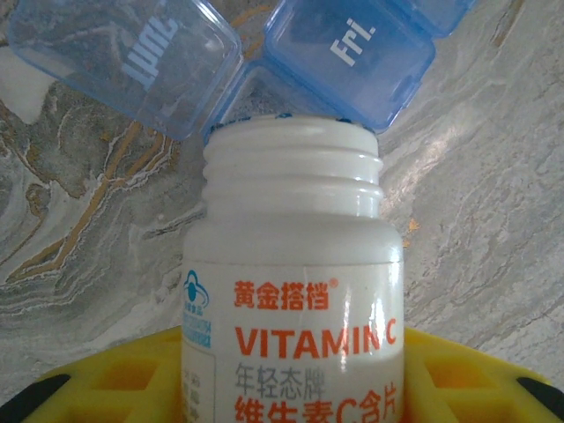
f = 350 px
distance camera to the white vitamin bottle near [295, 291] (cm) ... 5.3
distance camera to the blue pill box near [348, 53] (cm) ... 8.5
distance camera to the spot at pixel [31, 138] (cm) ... 9.8
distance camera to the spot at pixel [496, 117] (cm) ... 11.9
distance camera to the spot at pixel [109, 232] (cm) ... 10.8
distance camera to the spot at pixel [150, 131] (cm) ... 10.3
